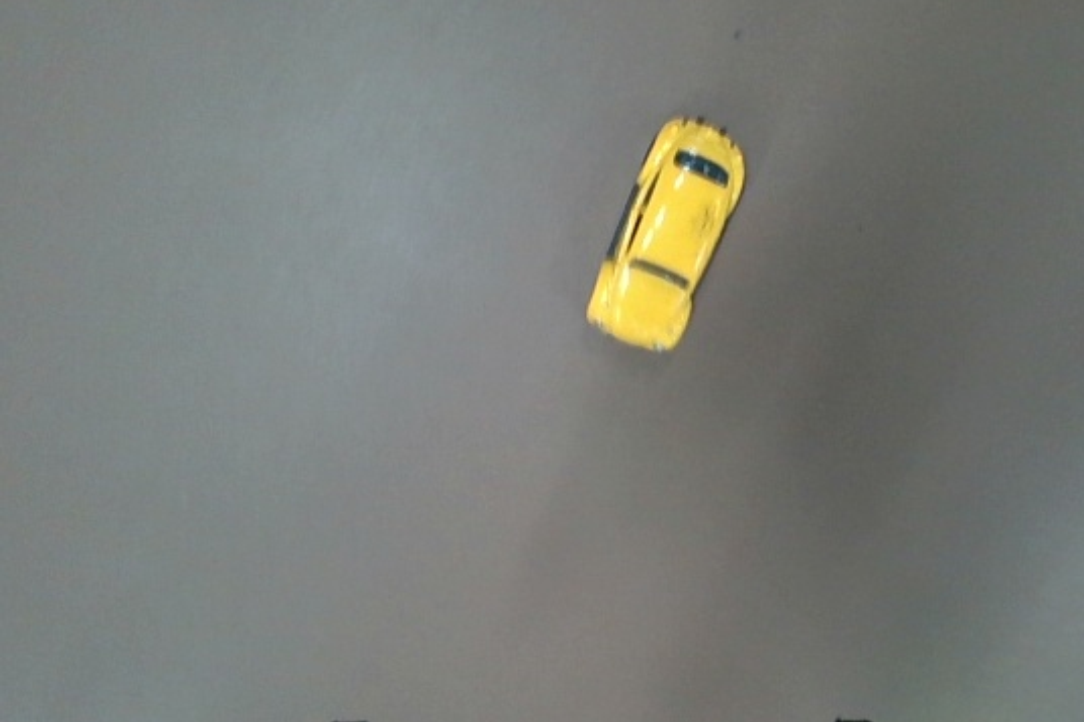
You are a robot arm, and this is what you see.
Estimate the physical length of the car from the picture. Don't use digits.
four inches
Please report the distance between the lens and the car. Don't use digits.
fourteen inches
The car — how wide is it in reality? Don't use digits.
two inches
